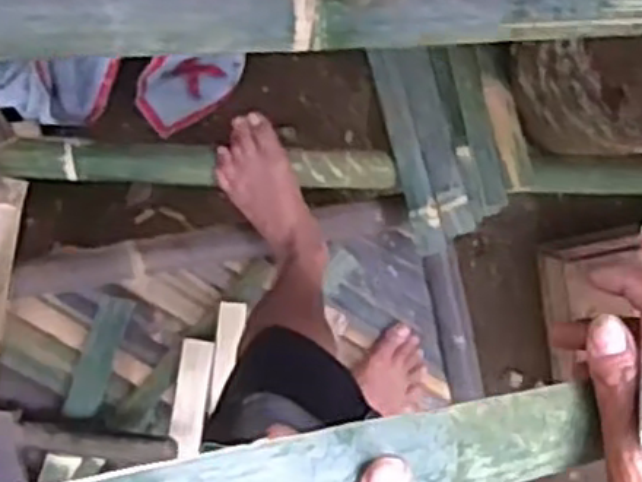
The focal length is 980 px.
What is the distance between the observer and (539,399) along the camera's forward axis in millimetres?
395

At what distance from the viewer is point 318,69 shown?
193.1 cm

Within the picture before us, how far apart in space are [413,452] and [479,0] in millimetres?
376

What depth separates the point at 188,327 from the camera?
52.50 inches

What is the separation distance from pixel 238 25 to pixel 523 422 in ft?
1.16

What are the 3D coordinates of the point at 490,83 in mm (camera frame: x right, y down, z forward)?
(221, -201, 1257)

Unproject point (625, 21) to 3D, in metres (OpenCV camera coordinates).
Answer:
(0.205, -0.147, 0.650)

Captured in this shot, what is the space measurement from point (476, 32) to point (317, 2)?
0.11 m

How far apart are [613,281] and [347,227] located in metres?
0.95

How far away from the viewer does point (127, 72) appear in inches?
72.84

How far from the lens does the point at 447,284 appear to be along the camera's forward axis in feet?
4.36

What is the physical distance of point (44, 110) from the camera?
5.883 ft

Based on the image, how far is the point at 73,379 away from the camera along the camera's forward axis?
51.75 inches

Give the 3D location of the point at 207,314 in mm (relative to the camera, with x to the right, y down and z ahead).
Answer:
(-150, 101, 1337)

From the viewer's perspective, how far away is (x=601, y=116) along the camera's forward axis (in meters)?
1.05

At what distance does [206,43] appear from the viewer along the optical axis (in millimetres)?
650
